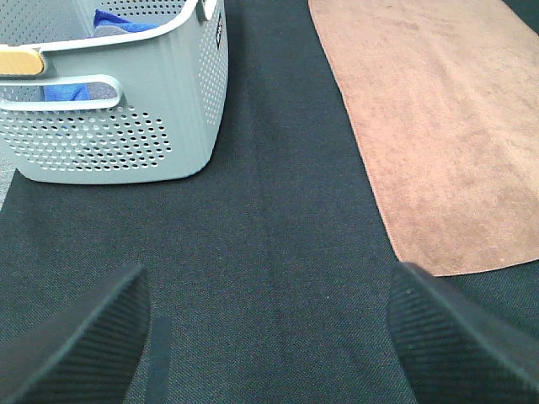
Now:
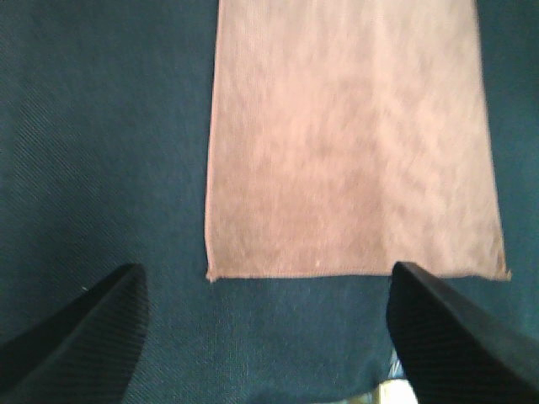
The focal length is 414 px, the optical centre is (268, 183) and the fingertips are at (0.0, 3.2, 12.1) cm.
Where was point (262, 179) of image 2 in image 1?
[424, 211]
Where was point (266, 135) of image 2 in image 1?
[414, 184]
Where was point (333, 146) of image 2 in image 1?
[473, 177]
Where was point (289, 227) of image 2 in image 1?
[462, 238]
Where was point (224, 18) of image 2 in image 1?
[357, 130]
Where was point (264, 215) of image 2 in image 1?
[437, 233]
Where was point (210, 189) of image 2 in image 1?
[387, 226]
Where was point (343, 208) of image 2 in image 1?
[505, 216]
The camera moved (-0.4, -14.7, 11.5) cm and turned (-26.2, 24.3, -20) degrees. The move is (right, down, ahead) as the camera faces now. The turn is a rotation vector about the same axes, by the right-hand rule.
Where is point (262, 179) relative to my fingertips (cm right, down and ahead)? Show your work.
Match in image 1: (424, 211)
Lens distortion: small
Without the rotation = (424, 211) rotated by (26.2, -24.3, 20) degrees = (261, 41)
Disparity in y = 41 − 179 = -138 px
Pixels from centre = 41 − 183 = -142 px
Depth = (focal length × move down − pixels from centre × move ahead) ÷ disparity = (414 × (-14.7) − (-142) × 11.5) ÷ (-138) = (-6085.8 − (-1633)) ÷ (-138) = -4452.8 ÷ (-138) = 32.3 cm
Right of the camera = (x − centre x) × depth ÷ focal length = (262 − 268) × 32.3 ÷ 414 = -0.5 cm
Down from the camera = (y − centre y) × depth ÷ focal length = (179 − 183) × 32.3 ÷ 414 = -0.3 cm
Offset = (right, down, depth) − fingertips = (-0.5, -0.3, 32.3) − (0.0, 3.2, 12.1) = (-0.5, -3.5, 20.2) cm
If I closed now, would that point be between the fingertips? no
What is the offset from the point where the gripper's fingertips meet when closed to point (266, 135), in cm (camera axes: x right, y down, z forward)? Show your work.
Match in image 1: (414, 184)
Lens distortion: small
Without the rotation = (414, 184) rotated by (26.2, -24.3, 20) degrees = (263, 10)
Disparity in y = 10 − 135 = -125 px
Pixels from centre = 10 − 183 = -173 px
Depth = (focal length × move down − pixels from centre × move ahead) ÷ disparity = (414 × (-14.7) − (-173) × 11.5) ÷ (-125) = (-6085.8 − (-1989.5)) ÷ (-125) = -4096.3 ÷ (-125) = 32.8 cm
Right of the camera = (x − centre x) × depth ÷ focal length = (266 − 268) × 32.8 ÷ 414 = -0.2 cm
Down from the camera = (y − centre y) × depth ÷ focal length = (135 − 183) × 32.8 ÷ 414 = -3.8 cm
Offset = (right, down, depth) − fingertips = (-0.2, -3.8, 32.8) − (0.0, 3.2, 12.1) = (-0.2, -7.0, 20.7) cm
If I closed now, would that point be between the fingertips? no
